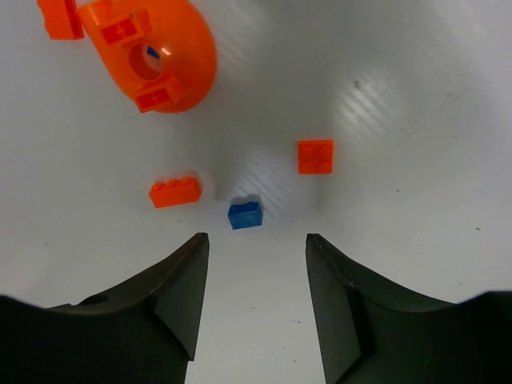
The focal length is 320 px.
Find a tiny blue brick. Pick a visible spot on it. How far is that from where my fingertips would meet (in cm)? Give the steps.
Where the fingertips would meet: pixel (255, 241), depth ≈ 14.9 cm
Tiny blue brick: pixel (246, 215), depth ≈ 15.9 cm
Ahead = object depth − fingertip depth = 15.9 − 14.9 = 1.0 cm
Right of the fingertips ≈ -0.5 cm
Down from the fingertips ≈ -1.2 cm
Total distance = √(ahead² + right² + down²) = √(1.0² + (-0.5)² + (-1.2)²) = 1.6 cm
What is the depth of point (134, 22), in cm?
10.2
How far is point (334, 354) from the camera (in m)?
0.10
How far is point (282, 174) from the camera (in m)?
0.15
